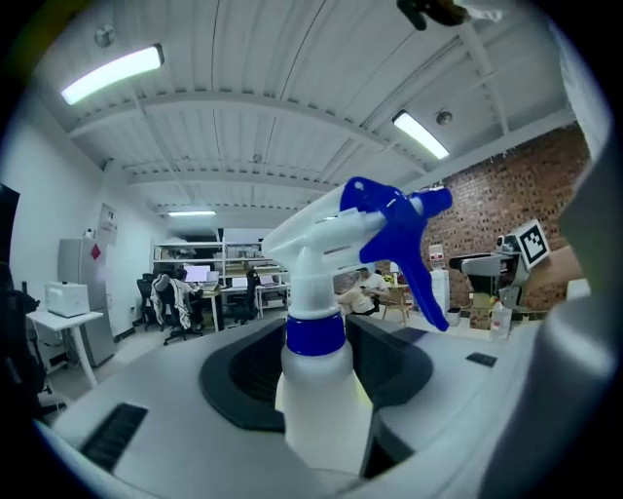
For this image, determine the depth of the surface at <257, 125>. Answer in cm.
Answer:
151.6 cm
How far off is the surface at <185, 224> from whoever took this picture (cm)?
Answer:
368.9 cm
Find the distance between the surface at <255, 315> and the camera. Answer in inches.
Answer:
90.8 in
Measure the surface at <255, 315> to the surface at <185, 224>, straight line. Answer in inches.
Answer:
148.6 in
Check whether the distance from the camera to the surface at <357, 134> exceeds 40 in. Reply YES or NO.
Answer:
YES
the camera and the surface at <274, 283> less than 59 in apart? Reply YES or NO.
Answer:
NO
